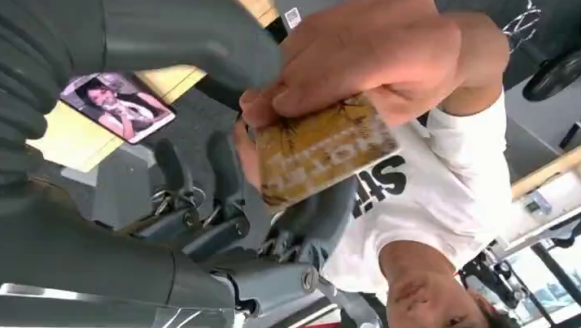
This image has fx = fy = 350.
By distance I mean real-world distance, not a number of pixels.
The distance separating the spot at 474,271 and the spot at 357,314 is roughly 90.1 inches.
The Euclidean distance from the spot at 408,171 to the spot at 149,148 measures 46.3 inches.
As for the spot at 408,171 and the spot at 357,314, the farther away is the spot at 357,314.
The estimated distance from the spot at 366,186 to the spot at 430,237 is 6.3 inches.
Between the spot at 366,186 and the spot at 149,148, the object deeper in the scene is the spot at 149,148.
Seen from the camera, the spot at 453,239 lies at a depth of 27.0 inches.
